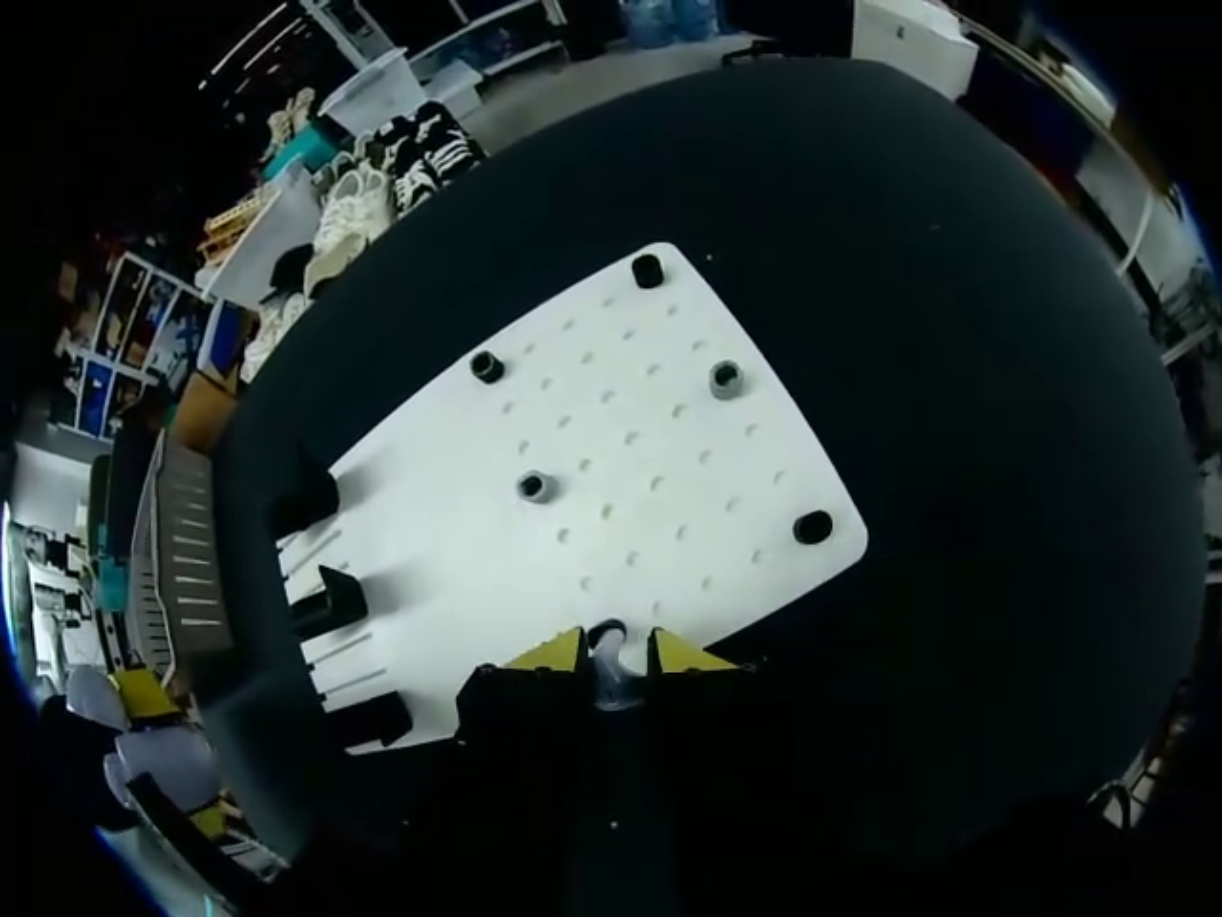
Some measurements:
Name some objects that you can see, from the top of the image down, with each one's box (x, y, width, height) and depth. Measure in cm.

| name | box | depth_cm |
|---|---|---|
| black sneaker | [386, 138, 53, 78] | 52.4 |
| white sneaker | [359, 166, 36, 75] | 55.7 |
| white sneaker | [313, 170, 52, 84] | 53.5 |
| white perforated board | [281, 245, 586, 500] | 15.0 |
| black plastic bracket | [269, 447, 71, 94] | 16.4 |
| black plastic bracket | [290, 565, 79, 77] | 14.2 |

